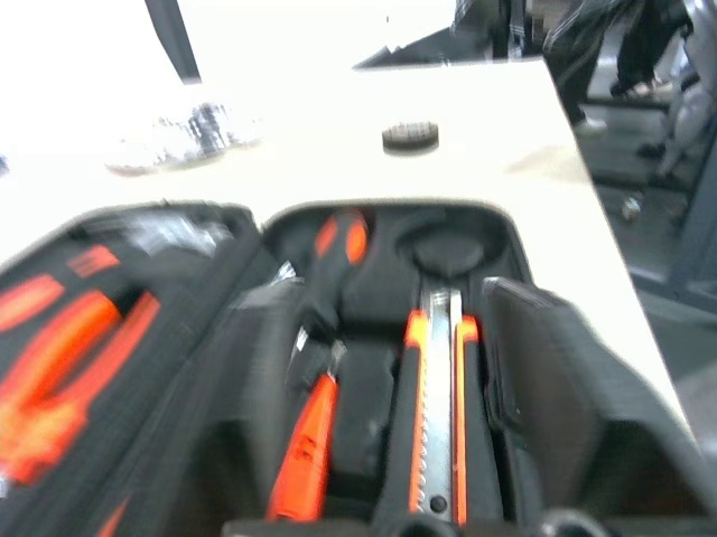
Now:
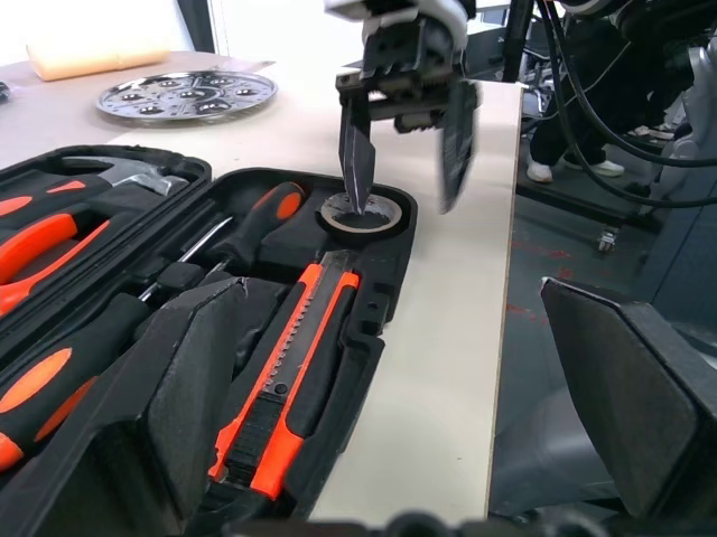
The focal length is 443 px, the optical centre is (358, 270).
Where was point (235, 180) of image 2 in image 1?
[285, 223]
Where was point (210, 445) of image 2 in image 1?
on the gripper
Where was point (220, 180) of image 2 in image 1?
[268, 227]
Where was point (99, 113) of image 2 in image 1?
[110, 170]
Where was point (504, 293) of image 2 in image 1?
[641, 310]
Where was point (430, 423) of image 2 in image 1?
hidden
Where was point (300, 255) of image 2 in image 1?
[393, 306]
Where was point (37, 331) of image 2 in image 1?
[107, 474]
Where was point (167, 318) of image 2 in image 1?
on the gripper
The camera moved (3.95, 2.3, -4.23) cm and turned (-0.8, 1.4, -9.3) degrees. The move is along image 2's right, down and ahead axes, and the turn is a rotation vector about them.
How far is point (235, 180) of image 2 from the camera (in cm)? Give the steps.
Same point in image 1: (285, 223)
Lens distortion: small
Without the rotation = (285, 223) rotated by (0.8, -1.4, 9.3) degrees = (283, 204)
Parallax in x = 283 − 235 = 48 px
Pixels from centre = 283 − 358 = -75 px
Depth = (focal length × move right − pixels from centre × move ahead) / parallax = (443 × 3.95 − (-75) × (-4.23)) / 48 = (1749.85 − 317.25) / 48 = 1432.6 / 48 = 29.8 cm
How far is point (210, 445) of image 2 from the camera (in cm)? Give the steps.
Same point in image 1: it moves with the camera, so can't triangulate
Estimated depth ≈ 8.0 cm
